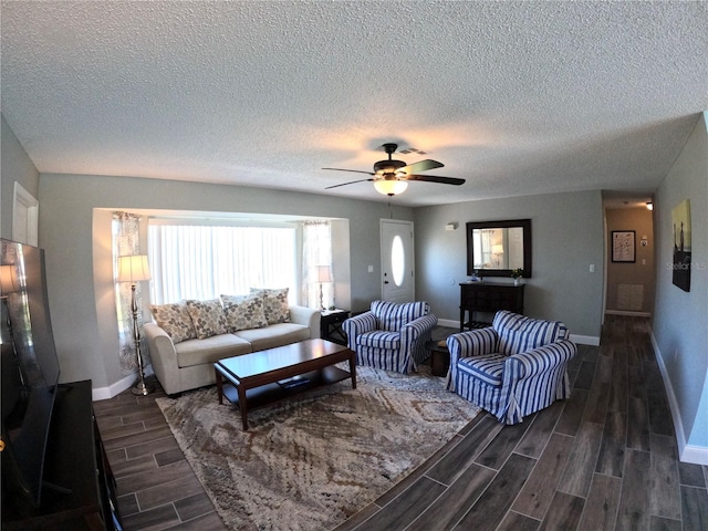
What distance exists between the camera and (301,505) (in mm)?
2143

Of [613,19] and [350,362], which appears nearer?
[613,19]

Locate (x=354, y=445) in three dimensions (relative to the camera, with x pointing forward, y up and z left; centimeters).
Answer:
(276, -141, 0)

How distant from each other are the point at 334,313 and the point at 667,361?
3987 millimetres

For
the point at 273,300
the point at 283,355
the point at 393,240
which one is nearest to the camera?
the point at 283,355

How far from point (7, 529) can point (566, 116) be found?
315 centimetres

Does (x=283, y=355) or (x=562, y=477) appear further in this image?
(x=283, y=355)

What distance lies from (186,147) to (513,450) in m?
3.43

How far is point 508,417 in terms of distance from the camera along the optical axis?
9.92 ft

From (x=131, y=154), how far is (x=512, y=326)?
12.8 ft

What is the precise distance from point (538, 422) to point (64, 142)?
171 inches

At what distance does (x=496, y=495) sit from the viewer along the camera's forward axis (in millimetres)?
2193

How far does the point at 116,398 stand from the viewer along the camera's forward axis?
12.2ft

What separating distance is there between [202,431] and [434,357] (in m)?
2.52

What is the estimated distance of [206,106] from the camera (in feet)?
6.59

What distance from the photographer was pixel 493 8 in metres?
1.22

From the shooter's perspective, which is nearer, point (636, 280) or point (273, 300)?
point (273, 300)

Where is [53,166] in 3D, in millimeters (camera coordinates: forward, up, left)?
(3145, 883, 2677)

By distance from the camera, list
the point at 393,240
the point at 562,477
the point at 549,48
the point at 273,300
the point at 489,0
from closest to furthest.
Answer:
the point at 489,0 < the point at 549,48 < the point at 562,477 < the point at 273,300 < the point at 393,240

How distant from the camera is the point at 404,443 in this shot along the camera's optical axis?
278 centimetres

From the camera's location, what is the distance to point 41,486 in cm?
120

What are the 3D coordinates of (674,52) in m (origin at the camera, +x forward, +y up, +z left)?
(1.52, 0.92, -1.38)

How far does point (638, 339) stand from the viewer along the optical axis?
557 centimetres
